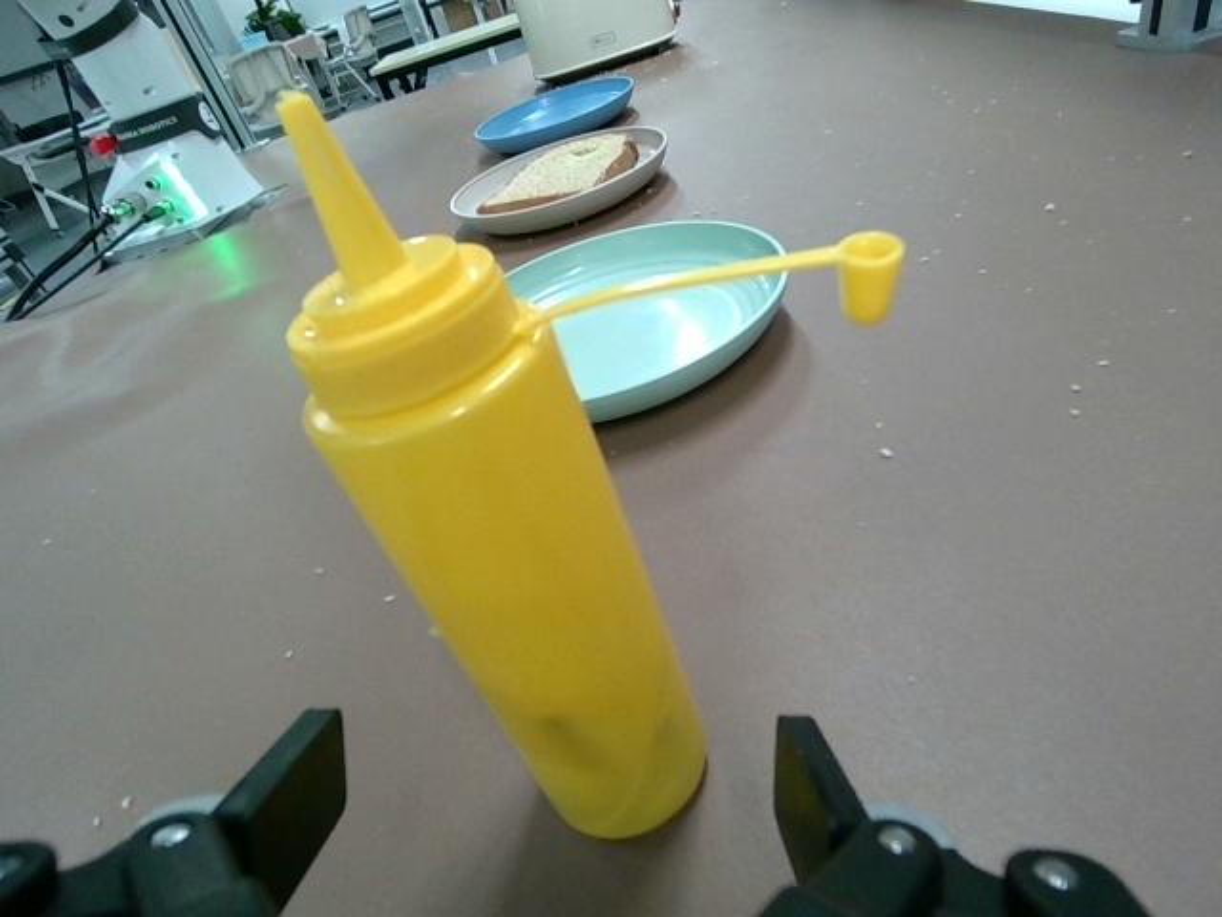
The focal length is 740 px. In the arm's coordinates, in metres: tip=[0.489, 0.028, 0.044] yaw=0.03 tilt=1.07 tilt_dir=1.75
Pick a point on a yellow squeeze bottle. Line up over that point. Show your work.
Yellow squeeze bottle: pixel (447, 421)
Going straight down, the gripper lands at: (566, 730)
Offset right in the picture ≈ 0.008 m, after correcting for the viewing angle (in raw pixels, the point is left of the landing spot)
Offset up in the picture ≈ 0.002 m
Picture right, in the arm's axes = (cos(yaw), sin(yaw)) = (cos(0.03), sin(0.03)) = (1.000, 0.030)
Picture up, in the arm's axes = (-sin(yaw), cos(yaw)) = (-0.030, 1.000)
Move = offset right × picture right + offset up × picture up = 0.008 × (1.000, 0.030) + 0.002 × (-0.030, 1.000) = (0.008, 0.002) m
Goal = tip + move = (0.489, 0.028) + (0.008, 0.002) = (0.497, 0.030) m
Length of the move = √(0.008² + 0.002²) = 0.008 m
Lined up before moving (within 0.02 m)? 0.008 < 0.02, so yes
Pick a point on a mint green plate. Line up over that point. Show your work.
Mint green plate: pixel (638, 352)
Going straight down, the gripper lands at: (566, 730)
Offset right in the picture ≈ 0.015 m
Offset up in the picture ≈ 0.244 m
Picture right, in the arm's axes = (cos(yaw), sin(yaw)) = (cos(0.03), sin(0.03)) = (1.000, 0.030)
Picture up, in the arm's axes = (-sin(yaw), cos(yaw)) = (-0.030, 1.000)
Move = offset right × picture right + offset up × picture up = 0.015 × (1.000, 0.030) + 0.244 × (-0.030, 1.000) = (0.008, 0.244) m
Goal = tip + move = (0.489, 0.028) + (0.008, 0.244) = (0.497, 0.272) m
Length of the move = √(0.008² + 0.244²) = 0.244 m
Lined up before moving (within 0.02 m)? 0.244 ≥ 0.02, so no
